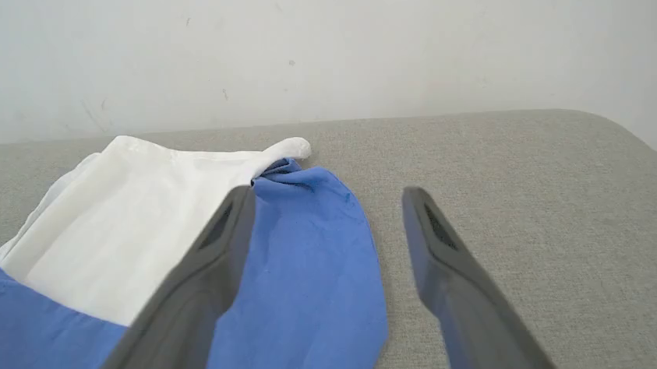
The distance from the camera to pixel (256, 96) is 66.9cm.
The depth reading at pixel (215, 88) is 66.4cm.
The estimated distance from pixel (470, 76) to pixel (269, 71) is 33.9cm.
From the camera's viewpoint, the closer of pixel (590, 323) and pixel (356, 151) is pixel (590, 323).
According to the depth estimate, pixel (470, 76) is 63.1cm from the camera.
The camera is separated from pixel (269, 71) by 63.8cm.
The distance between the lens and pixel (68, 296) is 30.4cm.
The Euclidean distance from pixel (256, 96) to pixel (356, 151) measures 29.6cm.
